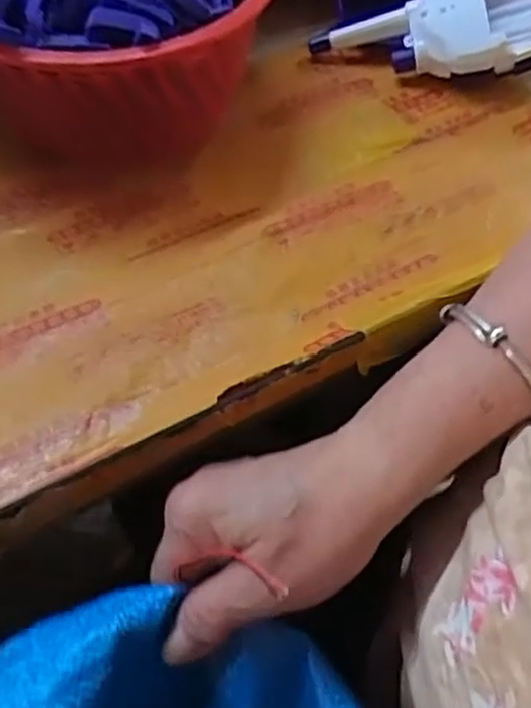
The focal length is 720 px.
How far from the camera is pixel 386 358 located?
0.342 meters

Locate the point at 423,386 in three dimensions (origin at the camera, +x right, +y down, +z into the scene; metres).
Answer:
(0.065, 0.013, 0.292)

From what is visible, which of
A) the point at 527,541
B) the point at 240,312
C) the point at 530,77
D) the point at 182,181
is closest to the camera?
the point at 527,541

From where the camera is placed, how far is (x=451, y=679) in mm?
257

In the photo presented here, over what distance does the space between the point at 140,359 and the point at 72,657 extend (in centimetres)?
12.9

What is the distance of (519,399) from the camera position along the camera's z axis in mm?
282

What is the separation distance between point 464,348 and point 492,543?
8.0cm

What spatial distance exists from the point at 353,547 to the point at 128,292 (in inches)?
6.58

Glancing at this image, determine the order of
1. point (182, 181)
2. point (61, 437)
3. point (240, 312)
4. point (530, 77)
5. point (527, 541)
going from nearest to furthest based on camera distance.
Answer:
1. point (527, 541)
2. point (61, 437)
3. point (240, 312)
4. point (182, 181)
5. point (530, 77)

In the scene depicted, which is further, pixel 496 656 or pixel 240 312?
pixel 240 312

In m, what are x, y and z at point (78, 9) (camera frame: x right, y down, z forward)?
(-0.083, -0.154, 0.353)

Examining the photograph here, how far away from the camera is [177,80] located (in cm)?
36.7

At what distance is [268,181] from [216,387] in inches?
5.58

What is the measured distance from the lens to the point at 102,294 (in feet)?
1.175

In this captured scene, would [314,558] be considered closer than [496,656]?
No

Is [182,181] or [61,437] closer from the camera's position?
[61,437]

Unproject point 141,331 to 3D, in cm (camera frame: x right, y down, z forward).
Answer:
(-5.7, -0.9, 34.1)

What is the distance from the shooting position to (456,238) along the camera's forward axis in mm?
380

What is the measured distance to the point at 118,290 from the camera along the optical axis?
0.359m

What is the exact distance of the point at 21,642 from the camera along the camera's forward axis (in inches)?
11.25

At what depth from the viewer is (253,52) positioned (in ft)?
1.602

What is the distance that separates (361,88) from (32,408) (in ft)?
0.939

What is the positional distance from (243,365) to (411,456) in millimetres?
90
